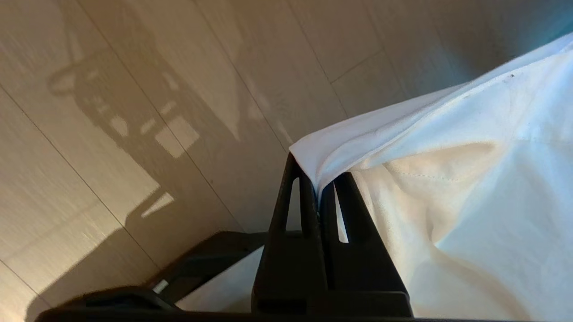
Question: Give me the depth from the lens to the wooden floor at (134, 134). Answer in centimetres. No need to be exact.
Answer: Around 67 centimetres.

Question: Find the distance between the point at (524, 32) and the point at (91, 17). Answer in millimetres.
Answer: It comes to 1345 millimetres.

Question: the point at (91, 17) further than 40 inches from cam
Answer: No

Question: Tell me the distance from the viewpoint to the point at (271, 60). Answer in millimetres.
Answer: The depth is 735 millimetres.

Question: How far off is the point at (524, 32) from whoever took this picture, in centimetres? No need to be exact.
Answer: It's about 103 centimetres away.

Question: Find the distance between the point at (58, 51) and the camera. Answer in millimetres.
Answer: About 600 millimetres.

